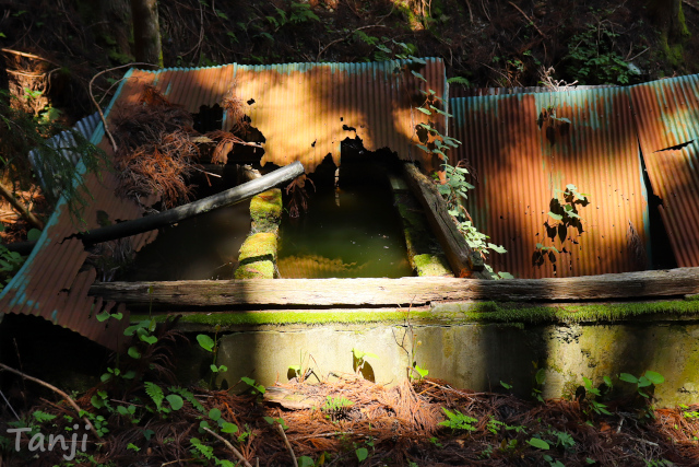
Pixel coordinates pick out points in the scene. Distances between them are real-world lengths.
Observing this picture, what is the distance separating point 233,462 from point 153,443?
1.75 ft

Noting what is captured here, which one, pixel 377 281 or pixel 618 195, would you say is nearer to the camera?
pixel 377 281

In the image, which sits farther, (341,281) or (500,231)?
(500,231)

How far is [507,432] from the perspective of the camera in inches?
141

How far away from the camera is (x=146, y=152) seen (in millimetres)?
5574

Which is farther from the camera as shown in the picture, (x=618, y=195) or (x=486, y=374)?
(x=618, y=195)

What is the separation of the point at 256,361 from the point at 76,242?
1877 millimetres

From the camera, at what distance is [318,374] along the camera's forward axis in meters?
3.80

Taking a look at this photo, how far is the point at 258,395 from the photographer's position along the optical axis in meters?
3.66

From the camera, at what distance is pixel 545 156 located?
22.0ft

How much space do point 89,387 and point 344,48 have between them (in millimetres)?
8620

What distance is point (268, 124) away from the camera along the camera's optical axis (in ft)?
20.3

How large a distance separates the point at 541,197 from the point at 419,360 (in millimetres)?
3657

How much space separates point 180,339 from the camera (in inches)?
145

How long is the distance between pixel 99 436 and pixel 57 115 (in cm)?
562

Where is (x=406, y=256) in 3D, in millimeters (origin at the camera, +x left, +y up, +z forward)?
(-605, -242, 5340)

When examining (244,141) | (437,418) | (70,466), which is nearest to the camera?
(70,466)

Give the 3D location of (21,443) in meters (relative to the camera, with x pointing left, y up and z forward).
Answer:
(2.00, -1.28, 3.09)

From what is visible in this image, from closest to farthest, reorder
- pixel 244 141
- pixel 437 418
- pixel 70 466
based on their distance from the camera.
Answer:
pixel 70 466 < pixel 437 418 < pixel 244 141

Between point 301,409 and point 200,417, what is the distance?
692 mm

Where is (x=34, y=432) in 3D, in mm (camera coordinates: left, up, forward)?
(1973, -1244, 3168)

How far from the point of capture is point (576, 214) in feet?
21.0

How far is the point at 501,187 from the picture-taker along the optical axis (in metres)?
6.66
